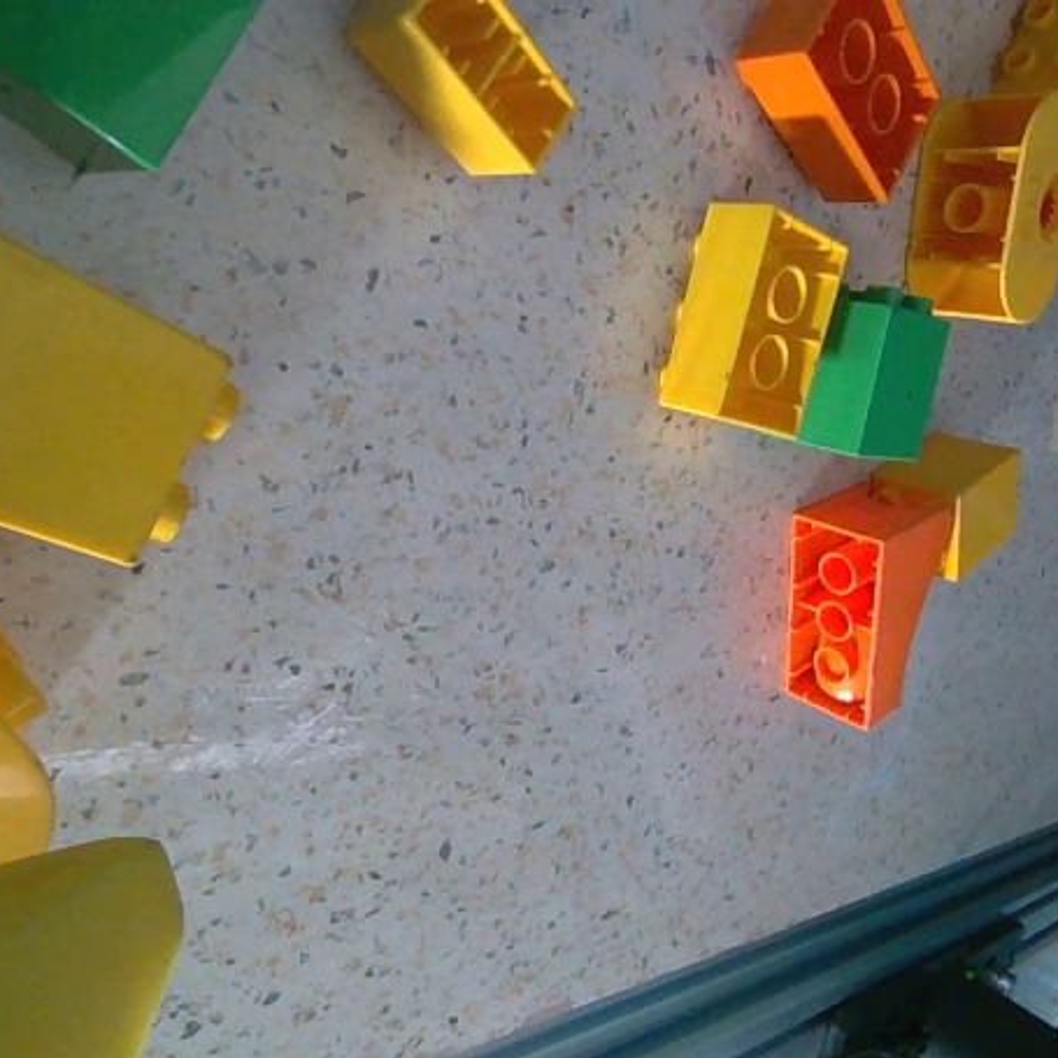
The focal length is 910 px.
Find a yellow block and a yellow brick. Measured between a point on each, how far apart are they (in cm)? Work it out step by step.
Yellow block: pixel (36, 408), depth ≈ 10.8 cm
Yellow brick: pixel (763, 277), depth ≈ 20.1 cm
Difference in the image plane ≈ 11.3 cm
Depth difference = 20.1 − 10.8 = 9.3 cm
Distance = √(difference in the image plane² + depth difference²) = √(11.3² + 9.3²) = 14.6 cm
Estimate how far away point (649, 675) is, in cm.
25.0
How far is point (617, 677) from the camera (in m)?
0.240
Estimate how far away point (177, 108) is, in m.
0.110
